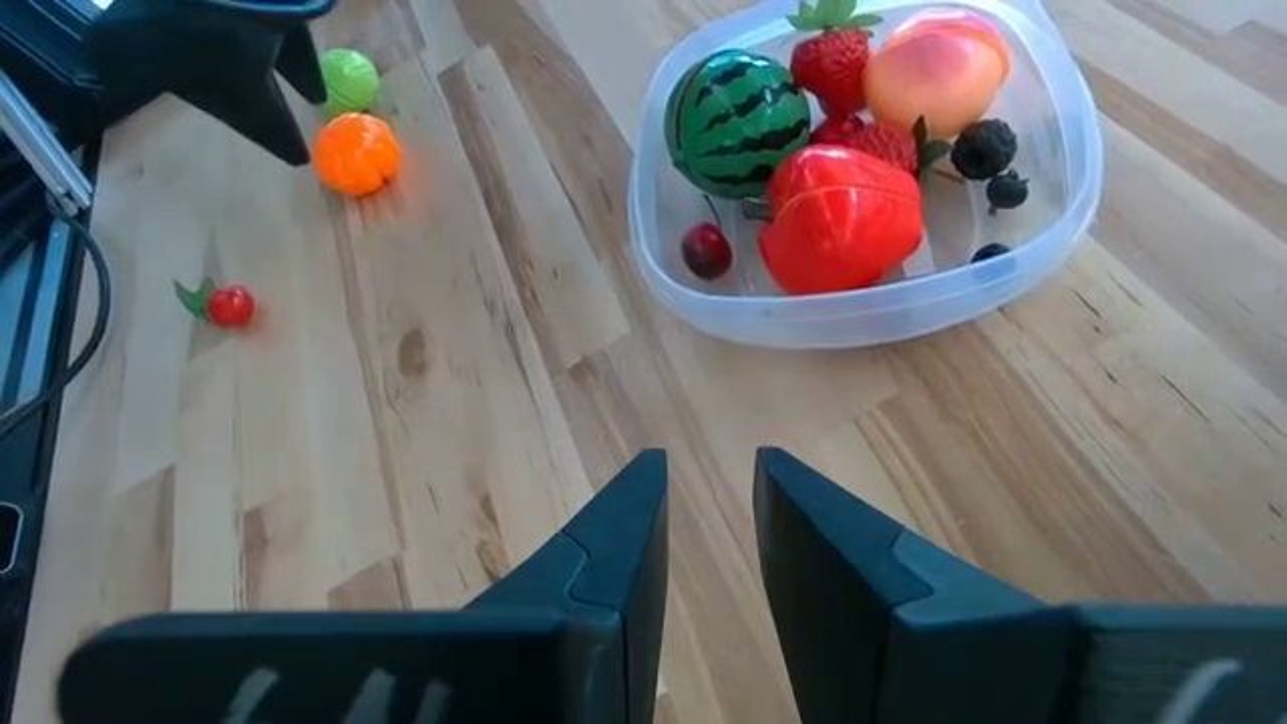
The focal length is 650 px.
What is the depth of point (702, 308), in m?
0.269
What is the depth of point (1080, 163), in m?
0.268
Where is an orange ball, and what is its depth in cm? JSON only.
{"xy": [354, 147], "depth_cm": 41.3}
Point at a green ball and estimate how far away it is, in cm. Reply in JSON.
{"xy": [350, 77], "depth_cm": 46.2}
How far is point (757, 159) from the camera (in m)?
0.281
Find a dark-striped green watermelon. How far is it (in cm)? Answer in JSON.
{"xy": [739, 107], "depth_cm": 27.7}
